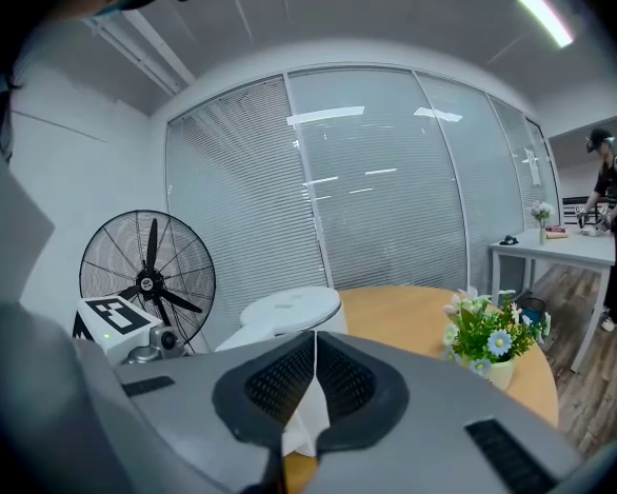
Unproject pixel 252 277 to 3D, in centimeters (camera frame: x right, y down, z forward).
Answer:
(-35.2, 18.9, 95.8)

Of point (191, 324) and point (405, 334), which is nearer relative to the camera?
point (405, 334)

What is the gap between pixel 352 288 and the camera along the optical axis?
938 millimetres

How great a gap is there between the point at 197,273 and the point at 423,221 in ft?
4.65

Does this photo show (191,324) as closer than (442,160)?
Yes

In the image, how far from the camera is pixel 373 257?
0.91 metres

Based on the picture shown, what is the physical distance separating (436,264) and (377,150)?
33.95 inches

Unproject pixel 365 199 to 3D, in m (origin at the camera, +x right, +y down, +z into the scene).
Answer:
(0.338, -0.283, 0.884)

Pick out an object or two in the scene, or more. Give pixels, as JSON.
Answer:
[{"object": "kettle lid", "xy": [293, 312]}]

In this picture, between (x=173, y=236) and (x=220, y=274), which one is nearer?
(x=173, y=236)

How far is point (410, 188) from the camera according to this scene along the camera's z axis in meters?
0.86

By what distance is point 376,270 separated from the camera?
92.0 cm

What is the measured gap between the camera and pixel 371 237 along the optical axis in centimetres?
90.3

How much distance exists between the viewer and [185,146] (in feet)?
2.96

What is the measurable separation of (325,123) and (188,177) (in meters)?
0.98

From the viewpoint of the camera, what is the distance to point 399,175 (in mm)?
857

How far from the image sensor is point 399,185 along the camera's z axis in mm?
863

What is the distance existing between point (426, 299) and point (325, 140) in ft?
3.26
